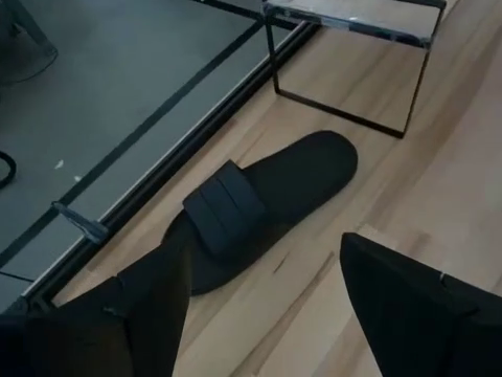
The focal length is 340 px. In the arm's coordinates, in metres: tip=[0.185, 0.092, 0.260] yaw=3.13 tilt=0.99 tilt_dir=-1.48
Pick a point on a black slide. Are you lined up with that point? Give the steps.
Black slide: at (255, 214)
Where the gripper would land if it went straight down: (293, 374)
Gap right in the image ≈ -0.024 m
Gap up in the image ≈ 0.142 m
Image right, in the arm's axes = (cos(yaw), sin(yaw)) = (cos(3.13), sin(3.13)) = (-1.000, 0.012)
Image up, in the arm's axes = (-sin(yaw), cos(yaw)) = (-0.012, -1.000)
Move = gap right × image right + gap up × image up = -0.024 × (-1.000, 0.012) + 0.142 × (-0.012, -1.000) = (0.022, -0.142) m
New position = tip + move = (0.185, 0.092) + (0.022, -0.142) = (0.207, -0.050) m
Length of the move = √(0.022² + (-0.142)²) = 0.144 m
Lined up (within 0.02 m)? 0.144 ≥ 0.02, so no
